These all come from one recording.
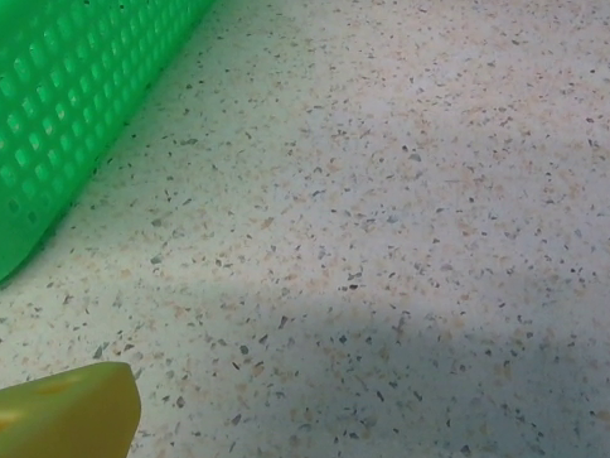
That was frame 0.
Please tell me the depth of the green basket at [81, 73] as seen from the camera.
~0.171 m
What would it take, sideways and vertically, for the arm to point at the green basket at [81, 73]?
Left by 0.104 m / up by 0.038 m
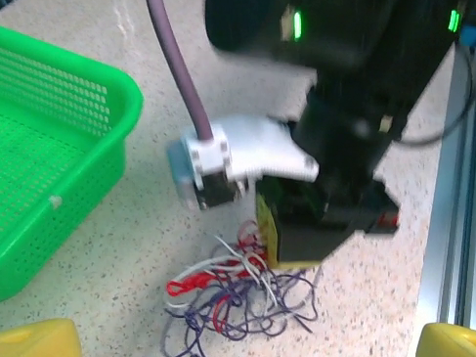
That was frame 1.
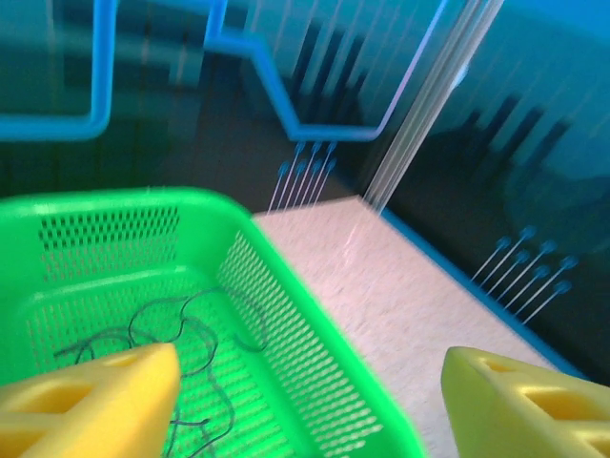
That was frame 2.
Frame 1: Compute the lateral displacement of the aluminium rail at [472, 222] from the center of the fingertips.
Right by 0.233 m
